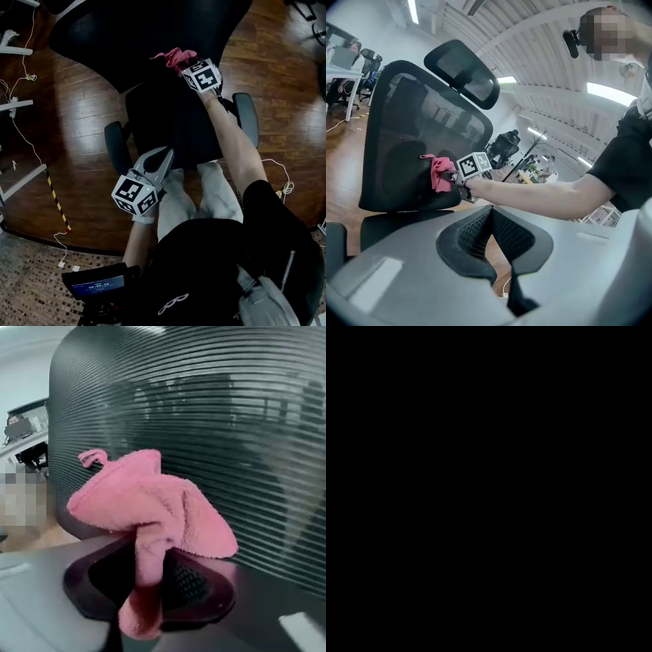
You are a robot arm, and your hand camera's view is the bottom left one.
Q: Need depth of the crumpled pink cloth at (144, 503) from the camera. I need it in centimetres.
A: Maybe 8.3 centimetres.
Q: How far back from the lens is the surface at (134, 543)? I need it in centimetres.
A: It's about 8.6 centimetres away.
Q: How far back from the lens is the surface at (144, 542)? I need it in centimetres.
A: About 8.5 centimetres from the camera.
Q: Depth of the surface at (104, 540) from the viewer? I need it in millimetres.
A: The depth is 76 millimetres.
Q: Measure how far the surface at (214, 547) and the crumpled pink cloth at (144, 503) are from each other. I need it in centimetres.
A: Around 5.5 centimetres.
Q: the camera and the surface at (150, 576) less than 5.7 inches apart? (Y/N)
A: Y
